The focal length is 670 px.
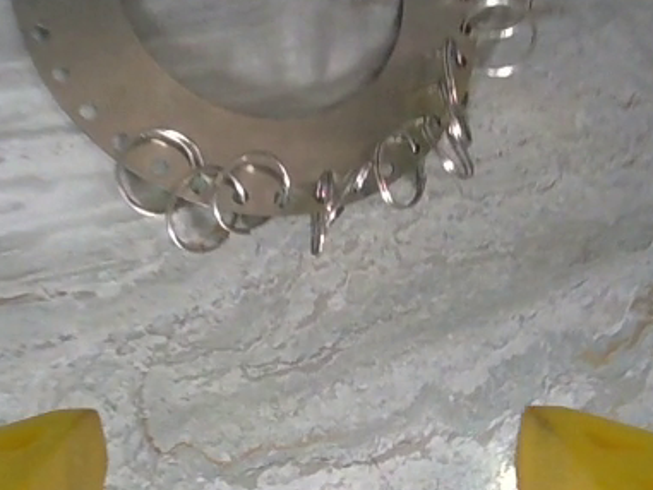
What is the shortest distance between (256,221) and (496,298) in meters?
0.078

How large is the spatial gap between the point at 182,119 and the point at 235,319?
55 millimetres

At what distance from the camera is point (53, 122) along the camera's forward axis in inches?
6.53

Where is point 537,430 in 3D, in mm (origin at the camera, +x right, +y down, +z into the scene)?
(27, 24, 90)

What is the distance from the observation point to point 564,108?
22.4 centimetres

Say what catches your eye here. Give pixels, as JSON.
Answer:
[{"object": "keyring", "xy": [259, 117]}]

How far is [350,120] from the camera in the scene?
194mm

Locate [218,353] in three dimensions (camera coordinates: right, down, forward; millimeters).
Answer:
(-28, 28, 176)

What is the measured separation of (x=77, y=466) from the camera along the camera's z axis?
8.5 centimetres

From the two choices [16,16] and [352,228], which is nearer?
[16,16]

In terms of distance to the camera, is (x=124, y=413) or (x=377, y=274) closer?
(x=124, y=413)

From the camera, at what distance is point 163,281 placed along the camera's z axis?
0.566 feet

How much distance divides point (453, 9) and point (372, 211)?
0.072 meters

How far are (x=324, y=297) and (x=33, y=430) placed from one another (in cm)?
11.1

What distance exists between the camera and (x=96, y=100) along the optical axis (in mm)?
168

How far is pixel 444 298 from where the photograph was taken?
201 mm

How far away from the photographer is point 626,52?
9.30 inches
